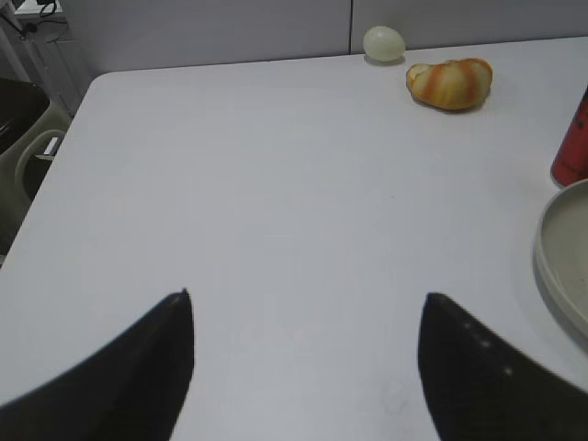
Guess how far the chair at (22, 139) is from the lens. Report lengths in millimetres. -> Approximately 940 mm.
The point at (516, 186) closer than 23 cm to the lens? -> no
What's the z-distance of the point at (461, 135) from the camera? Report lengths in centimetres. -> 54.8 cm, roughly.
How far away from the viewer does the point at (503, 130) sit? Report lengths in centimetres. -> I'd say 55.0 cm.
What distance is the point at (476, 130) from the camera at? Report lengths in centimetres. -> About 55.2 cm.
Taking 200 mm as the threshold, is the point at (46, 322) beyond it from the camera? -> yes
